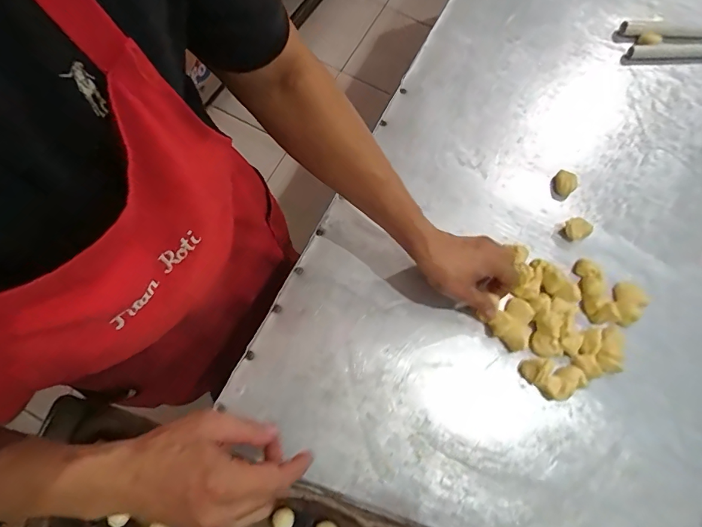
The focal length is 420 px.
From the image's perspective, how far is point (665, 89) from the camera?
2.328ft

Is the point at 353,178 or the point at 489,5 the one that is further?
the point at 489,5

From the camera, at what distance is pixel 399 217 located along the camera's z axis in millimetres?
467

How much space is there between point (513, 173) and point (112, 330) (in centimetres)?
57.4

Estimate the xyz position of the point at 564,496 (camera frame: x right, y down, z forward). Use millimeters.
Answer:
(260, 283, 509)

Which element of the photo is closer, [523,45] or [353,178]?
[353,178]

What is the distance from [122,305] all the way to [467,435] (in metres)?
0.421

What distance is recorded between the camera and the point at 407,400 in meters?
0.531

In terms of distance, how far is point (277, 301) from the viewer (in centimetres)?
56.5

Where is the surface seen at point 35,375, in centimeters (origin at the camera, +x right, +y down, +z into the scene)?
(-21.5, 7.6, 28.6)

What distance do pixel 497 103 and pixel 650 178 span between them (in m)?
0.265

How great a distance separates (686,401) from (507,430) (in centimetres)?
25.0

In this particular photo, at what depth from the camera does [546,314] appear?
0.555 metres

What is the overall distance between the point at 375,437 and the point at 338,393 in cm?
6.9

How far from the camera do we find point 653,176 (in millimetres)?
661

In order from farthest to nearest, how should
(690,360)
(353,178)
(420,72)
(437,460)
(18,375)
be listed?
(420,72)
(690,360)
(437,460)
(353,178)
(18,375)

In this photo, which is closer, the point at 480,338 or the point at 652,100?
the point at 480,338

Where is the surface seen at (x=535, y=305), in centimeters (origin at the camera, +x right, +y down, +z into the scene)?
(24.7, 5.6, 56.3)

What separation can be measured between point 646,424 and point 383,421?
34.1 centimetres

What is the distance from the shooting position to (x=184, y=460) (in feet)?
1.083

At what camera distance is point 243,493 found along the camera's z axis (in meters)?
0.331

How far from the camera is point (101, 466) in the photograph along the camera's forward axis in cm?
32.1

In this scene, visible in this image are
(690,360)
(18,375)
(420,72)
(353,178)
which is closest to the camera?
(18,375)
